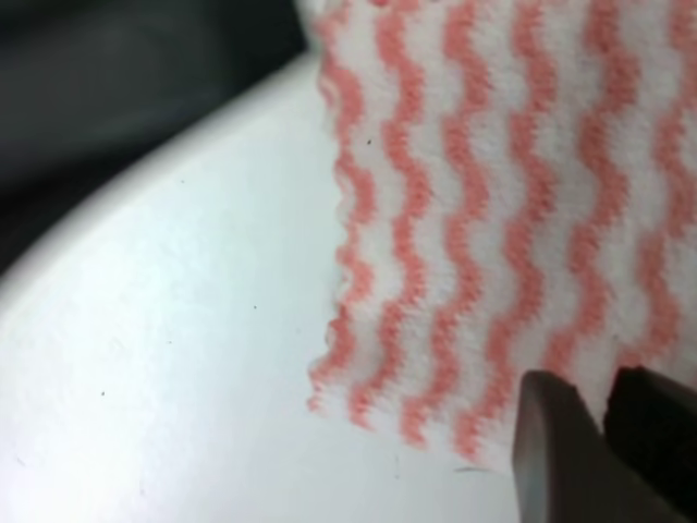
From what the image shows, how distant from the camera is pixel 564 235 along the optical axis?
0.462ft

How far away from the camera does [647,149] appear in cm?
13.0

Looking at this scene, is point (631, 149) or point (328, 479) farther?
point (328, 479)

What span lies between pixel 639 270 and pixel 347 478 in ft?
0.343

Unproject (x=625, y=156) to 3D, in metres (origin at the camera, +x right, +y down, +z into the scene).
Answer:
(0.057, -0.025, 0.132)

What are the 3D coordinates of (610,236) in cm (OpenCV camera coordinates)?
(5.6, -0.9, 13.6)

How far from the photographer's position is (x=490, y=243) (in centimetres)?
14.9

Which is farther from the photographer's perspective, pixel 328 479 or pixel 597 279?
pixel 328 479

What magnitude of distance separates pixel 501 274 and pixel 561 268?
0.51 inches

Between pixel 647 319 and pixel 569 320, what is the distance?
0.015m

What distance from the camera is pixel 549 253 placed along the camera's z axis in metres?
0.143

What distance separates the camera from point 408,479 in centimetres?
18.5

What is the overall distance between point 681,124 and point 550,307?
4.4 cm

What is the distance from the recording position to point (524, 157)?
142 mm

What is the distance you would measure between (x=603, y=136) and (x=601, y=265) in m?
0.026

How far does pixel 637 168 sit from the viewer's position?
13.1 cm

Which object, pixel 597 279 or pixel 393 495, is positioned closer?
pixel 597 279

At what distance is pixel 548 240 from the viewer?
0.468 ft

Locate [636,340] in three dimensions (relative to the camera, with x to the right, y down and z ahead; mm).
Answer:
(62, 12, 138)

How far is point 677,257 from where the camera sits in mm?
131
